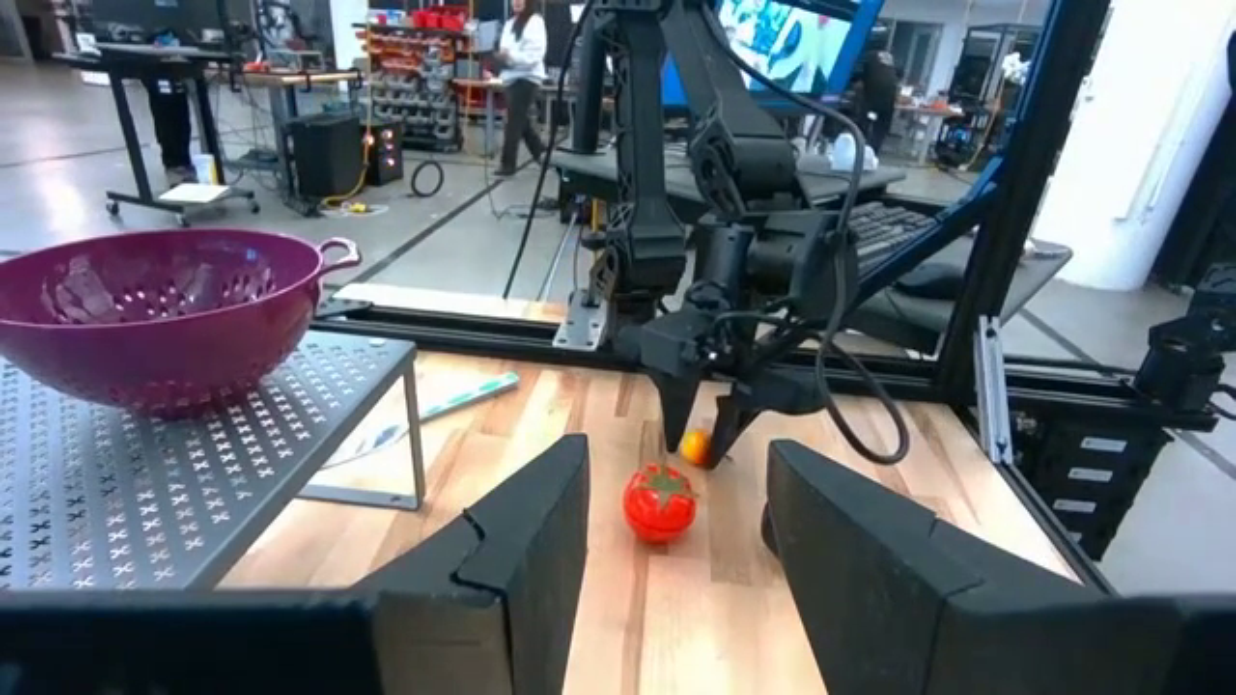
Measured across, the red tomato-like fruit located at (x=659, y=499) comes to 5 centimeters.
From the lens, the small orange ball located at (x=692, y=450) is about 55 centimeters away.
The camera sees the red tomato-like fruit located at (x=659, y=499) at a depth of 44 centimeters.
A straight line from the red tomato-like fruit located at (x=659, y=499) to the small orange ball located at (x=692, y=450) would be 12 centimeters long.
